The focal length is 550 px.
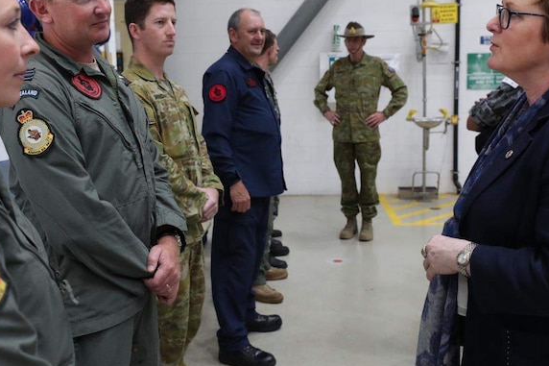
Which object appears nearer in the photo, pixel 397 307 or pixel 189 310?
pixel 189 310

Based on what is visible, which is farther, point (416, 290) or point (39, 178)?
point (416, 290)

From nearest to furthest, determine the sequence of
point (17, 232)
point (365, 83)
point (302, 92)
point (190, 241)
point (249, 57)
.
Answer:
1. point (17, 232)
2. point (190, 241)
3. point (249, 57)
4. point (365, 83)
5. point (302, 92)

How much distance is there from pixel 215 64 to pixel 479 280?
6.48ft

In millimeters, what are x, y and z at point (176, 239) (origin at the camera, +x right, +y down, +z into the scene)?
(-289, 165, 1603)

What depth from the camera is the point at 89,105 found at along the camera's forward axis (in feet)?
4.60

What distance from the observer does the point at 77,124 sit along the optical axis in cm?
137

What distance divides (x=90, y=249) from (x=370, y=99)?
3898mm

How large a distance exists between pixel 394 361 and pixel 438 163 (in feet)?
12.8

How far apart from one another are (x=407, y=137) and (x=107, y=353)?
17.5 feet

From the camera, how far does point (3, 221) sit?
77 centimetres

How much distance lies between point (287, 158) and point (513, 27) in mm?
5174

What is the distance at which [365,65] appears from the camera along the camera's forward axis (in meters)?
4.95

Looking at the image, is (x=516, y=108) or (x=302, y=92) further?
(x=302, y=92)

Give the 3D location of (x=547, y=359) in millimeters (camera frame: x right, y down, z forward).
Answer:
(568, 366, 1221)

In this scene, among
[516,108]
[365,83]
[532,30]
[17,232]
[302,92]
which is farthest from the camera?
[302,92]

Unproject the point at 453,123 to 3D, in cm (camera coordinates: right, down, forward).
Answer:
(195, -66, 613)

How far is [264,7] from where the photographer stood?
6071 millimetres

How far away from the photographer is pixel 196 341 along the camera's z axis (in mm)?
3096

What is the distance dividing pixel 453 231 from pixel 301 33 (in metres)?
4.87

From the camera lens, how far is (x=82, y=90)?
142 centimetres

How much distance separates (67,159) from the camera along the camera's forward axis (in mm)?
1295

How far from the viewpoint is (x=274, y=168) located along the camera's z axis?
2921 millimetres
